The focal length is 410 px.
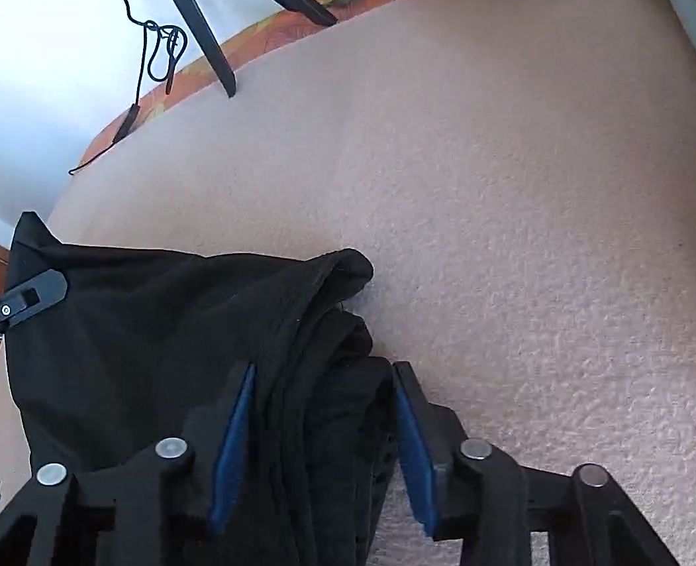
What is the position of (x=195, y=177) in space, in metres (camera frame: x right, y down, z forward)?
(-0.105, -0.073, 0.262)

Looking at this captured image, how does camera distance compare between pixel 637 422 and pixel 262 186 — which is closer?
pixel 637 422

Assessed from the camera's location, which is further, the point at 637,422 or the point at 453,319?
the point at 453,319

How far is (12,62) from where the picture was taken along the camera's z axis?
0.37m

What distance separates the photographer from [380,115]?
0.18 meters

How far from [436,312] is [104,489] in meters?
0.11

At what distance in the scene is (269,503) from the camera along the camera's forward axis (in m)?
0.10

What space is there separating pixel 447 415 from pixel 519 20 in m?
0.18

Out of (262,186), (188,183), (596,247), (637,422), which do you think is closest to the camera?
(637,422)

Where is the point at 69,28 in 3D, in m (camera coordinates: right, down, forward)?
(-0.342, -0.316, 0.344)

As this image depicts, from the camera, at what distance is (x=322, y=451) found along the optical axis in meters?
0.11

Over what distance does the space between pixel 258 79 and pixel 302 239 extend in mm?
175

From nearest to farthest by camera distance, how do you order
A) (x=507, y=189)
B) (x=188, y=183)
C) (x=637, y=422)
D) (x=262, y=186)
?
(x=637, y=422), (x=507, y=189), (x=262, y=186), (x=188, y=183)

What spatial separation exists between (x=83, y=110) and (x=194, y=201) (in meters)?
0.47

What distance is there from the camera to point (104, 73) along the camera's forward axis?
438mm

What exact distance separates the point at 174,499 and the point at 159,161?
1.060 feet

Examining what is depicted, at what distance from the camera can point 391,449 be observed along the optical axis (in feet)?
0.37

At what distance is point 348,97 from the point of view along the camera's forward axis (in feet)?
0.67

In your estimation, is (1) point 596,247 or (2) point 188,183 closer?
(1) point 596,247

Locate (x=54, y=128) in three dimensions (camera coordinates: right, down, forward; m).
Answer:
(-0.513, -0.269, 0.542)

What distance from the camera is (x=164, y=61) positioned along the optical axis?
0.43 m

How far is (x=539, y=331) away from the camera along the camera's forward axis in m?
0.11

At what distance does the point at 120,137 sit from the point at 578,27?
1.676 ft
